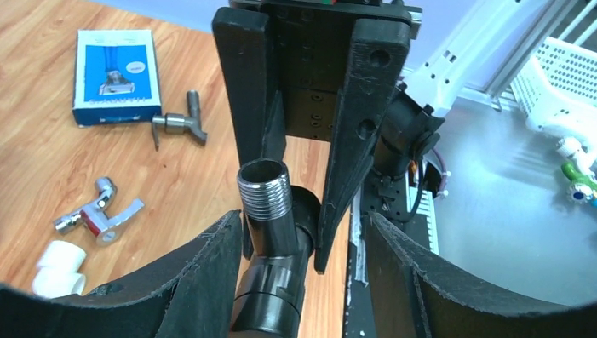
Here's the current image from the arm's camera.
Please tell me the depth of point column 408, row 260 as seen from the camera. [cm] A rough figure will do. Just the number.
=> 9
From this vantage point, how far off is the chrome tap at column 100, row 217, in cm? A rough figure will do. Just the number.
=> 43
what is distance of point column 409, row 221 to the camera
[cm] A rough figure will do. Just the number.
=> 54
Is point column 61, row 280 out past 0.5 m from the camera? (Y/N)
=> N
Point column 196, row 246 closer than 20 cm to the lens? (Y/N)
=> Y
